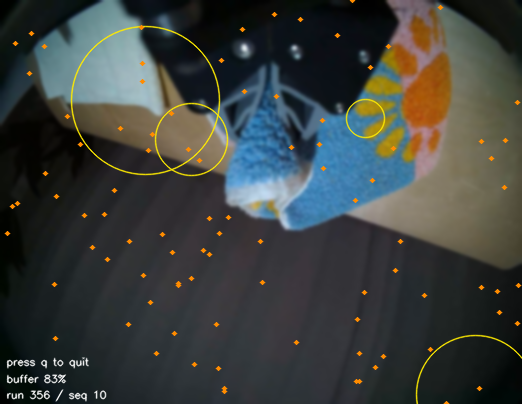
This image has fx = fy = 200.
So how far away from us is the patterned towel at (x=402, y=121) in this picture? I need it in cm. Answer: 12.1 cm from the camera.
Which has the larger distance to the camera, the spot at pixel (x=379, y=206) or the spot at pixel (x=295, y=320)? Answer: Looks like the spot at pixel (x=295, y=320).
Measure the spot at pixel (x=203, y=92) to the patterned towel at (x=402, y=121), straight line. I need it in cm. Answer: roughly 12.8 cm
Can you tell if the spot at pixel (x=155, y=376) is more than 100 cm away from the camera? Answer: No.
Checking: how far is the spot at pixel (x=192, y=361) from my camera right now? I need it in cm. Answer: About 63.9 cm.
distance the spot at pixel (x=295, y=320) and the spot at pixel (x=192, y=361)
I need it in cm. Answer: Best guess: 40.8 cm.
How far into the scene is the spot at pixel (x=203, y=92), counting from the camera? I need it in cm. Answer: Approximately 6.5 cm.
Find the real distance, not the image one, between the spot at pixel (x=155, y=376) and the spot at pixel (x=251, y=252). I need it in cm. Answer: About 60.4 cm, straight-line.
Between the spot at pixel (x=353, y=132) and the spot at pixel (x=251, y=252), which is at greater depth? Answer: The spot at pixel (x=251, y=252), it's more distant.
